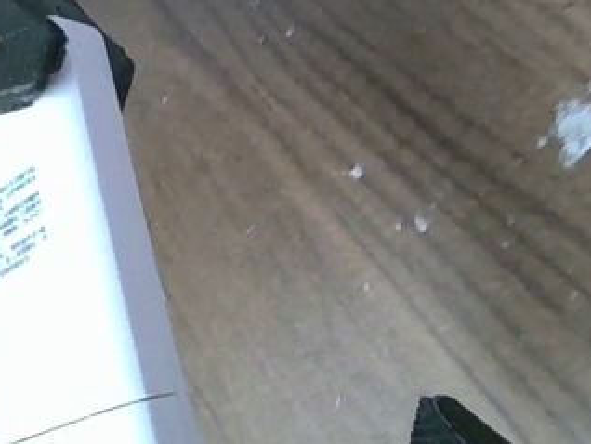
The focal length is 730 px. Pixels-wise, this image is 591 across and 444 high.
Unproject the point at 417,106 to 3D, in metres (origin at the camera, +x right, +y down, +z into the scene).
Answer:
(0.043, -0.041, 0.264)

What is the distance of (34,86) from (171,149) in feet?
0.585

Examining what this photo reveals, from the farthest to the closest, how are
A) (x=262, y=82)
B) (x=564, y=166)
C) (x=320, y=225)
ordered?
(x=262, y=82) > (x=320, y=225) > (x=564, y=166)

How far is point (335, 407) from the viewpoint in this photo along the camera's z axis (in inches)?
10.68

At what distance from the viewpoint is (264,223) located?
0.974 ft

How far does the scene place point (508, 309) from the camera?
0.240 meters

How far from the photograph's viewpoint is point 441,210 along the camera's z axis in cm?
25.5

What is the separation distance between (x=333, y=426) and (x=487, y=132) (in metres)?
0.118

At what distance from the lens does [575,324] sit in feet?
0.750

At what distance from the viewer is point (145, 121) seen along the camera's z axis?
0.343 meters

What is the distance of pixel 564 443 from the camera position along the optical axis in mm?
228

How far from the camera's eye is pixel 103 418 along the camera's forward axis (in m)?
0.144

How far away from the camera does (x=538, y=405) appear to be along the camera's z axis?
0.763 ft

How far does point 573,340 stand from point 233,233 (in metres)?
0.137

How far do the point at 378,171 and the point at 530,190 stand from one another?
0.179 ft

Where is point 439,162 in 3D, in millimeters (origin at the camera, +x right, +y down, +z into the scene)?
(49, -21, 257)

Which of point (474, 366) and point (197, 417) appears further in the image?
point (197, 417)

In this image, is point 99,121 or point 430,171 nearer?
point 99,121

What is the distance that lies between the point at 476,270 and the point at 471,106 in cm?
5.5

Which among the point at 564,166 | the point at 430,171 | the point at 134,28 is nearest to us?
the point at 564,166

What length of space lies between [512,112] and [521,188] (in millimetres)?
25

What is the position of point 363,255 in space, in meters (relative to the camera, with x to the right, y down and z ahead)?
(0.024, 0.012, 0.270)

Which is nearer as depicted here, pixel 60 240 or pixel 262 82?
pixel 60 240
